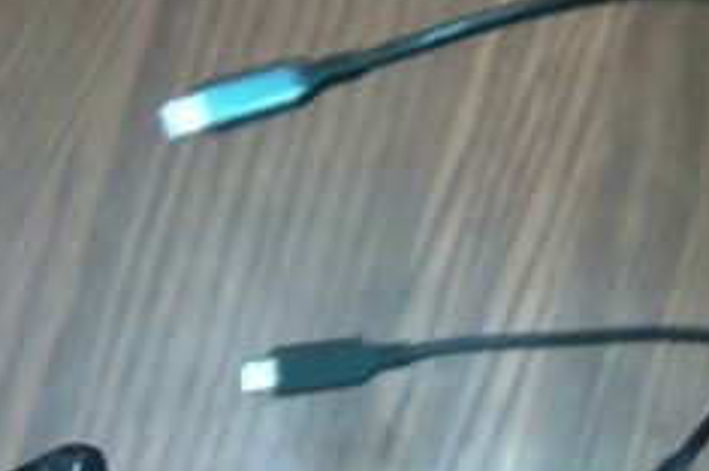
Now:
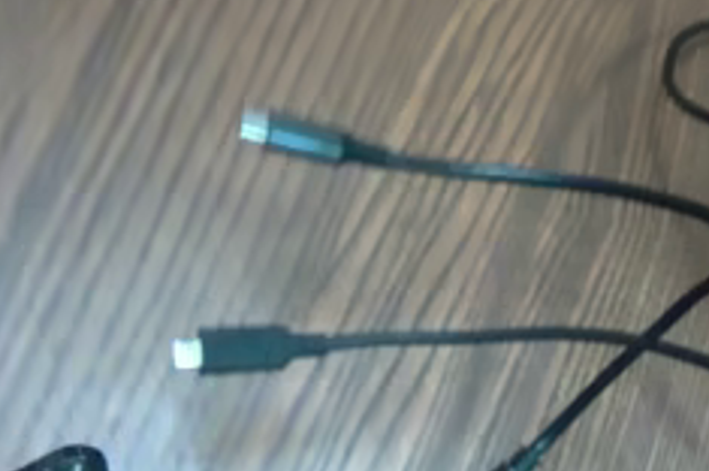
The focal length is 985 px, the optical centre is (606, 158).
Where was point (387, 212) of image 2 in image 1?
[459, 217]
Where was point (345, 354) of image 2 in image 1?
[435, 362]
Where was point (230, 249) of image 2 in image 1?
[301, 278]
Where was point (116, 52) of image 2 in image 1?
[160, 84]
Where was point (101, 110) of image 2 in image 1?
[152, 148]
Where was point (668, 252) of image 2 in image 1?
out of view
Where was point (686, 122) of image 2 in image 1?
out of view
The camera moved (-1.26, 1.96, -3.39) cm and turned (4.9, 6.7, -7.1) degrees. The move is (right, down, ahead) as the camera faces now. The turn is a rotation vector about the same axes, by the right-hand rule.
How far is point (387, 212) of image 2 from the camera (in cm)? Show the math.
Same point in image 1: (459, 217)
Lens distortion: small
Corrected for the turn = (459, 217) rotated by (-4.9, -6.7, 7.1) degrees = (325, 278)
Parallax in y = 278 - 212 = 66 px
Pixels from centre = 278 - 158 = 120 px
Depth = (focal length × move down - pixels from centre × move ahead) / parallax = (985 × 1.96 - 120 × (-3.39)) / 66 = (1930.6 - (-406.8)) / 66 = 2337.4 / 66 = 35.4 cm
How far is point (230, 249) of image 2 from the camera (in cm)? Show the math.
Same point in image 1: (301, 278)
Lens distortion: small
Corrected for the turn = (301, 278) rotated by (-4.9, -6.7, 7.1) degrees = (146, 323)
Parallax in x = 146 - 230 = -84 px
Pixels from centre = 146 - 606 = -460 px
Depth = (focal length × move right - pixels from centre × move ahead) / parallax = (985 × (-1.26) - (-460) × (-3.39)) / (-84) = (-1241.1 - 1559.4) / (-84) = -2800.5 / (-84) = 33.3 cm
